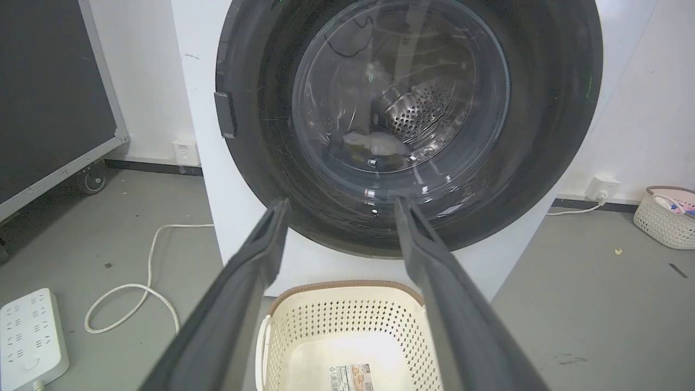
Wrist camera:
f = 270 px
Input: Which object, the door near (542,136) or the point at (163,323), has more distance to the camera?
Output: the point at (163,323)
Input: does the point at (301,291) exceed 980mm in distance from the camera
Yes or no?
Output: no
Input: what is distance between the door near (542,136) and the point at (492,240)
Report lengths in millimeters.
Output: about 230mm
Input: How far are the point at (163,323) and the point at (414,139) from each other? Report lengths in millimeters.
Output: about 662mm
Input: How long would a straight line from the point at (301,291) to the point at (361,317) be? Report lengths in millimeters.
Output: about 156mm
